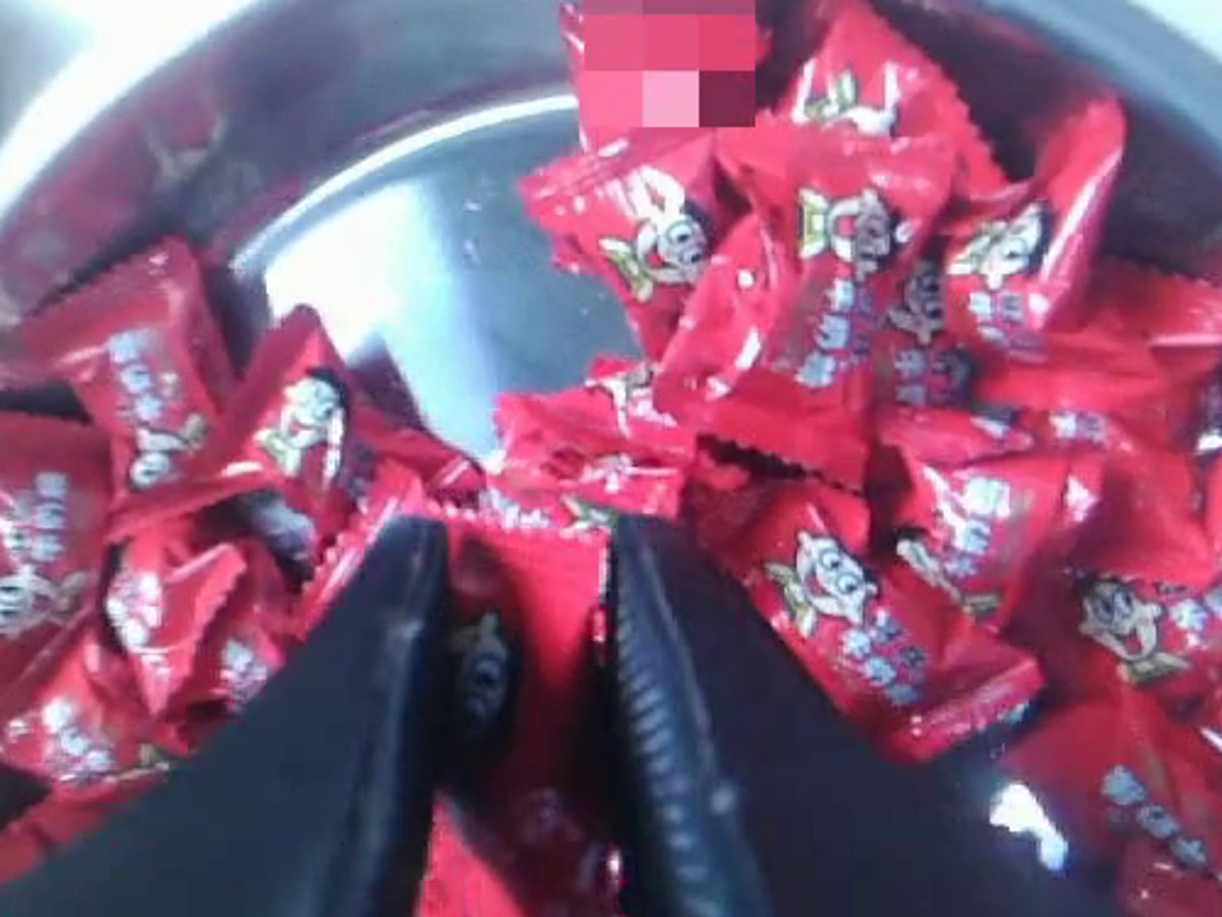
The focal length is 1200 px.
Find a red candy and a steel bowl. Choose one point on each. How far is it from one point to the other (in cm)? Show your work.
Red candy: pixel (32, 473), depth ≈ 18.8 cm
Steel bowl: pixel (336, 135), depth ≈ 19.0 cm
Difference across the image ≈ 7.0 cm
Depth difference = 19.0 - 18.8 = 0.2 cm
Distance = √(difference across the image² + depth difference²) = √(7.0² + 0.2²) = 7.0 cm
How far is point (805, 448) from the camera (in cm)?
15.4
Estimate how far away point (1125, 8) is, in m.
0.138
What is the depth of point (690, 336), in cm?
15.8
